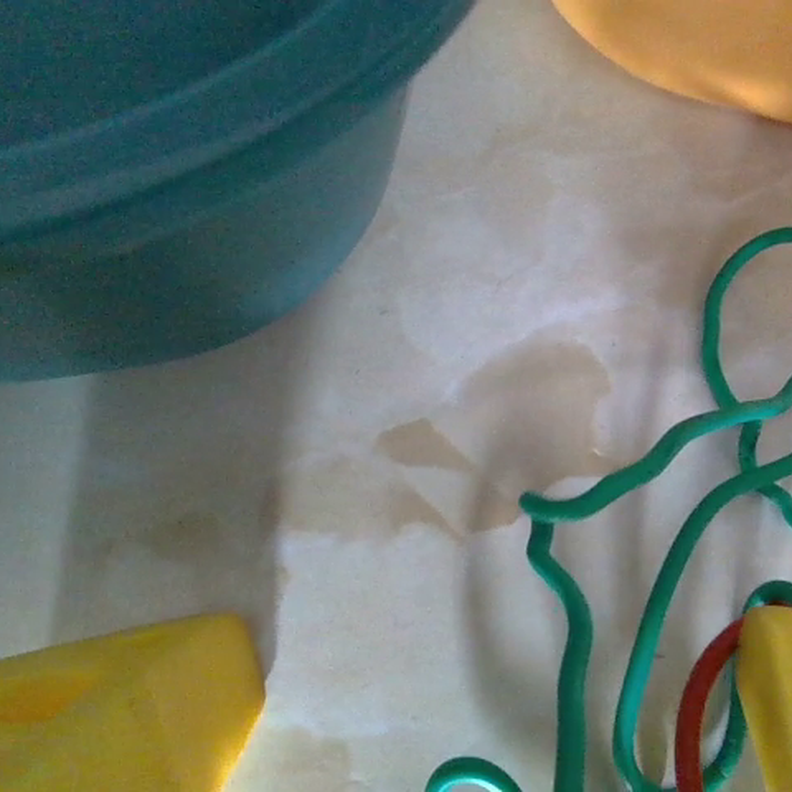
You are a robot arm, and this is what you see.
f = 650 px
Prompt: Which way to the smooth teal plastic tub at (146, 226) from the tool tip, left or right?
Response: left

